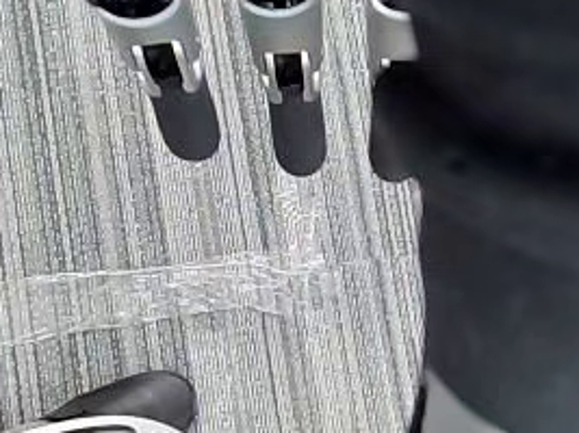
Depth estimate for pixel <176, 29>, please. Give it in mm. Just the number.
140
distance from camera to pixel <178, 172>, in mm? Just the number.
601
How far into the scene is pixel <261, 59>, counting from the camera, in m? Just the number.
0.168
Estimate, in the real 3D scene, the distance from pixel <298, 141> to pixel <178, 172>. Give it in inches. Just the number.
14.7
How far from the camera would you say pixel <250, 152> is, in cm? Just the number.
61.4
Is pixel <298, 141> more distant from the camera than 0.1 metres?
Yes.
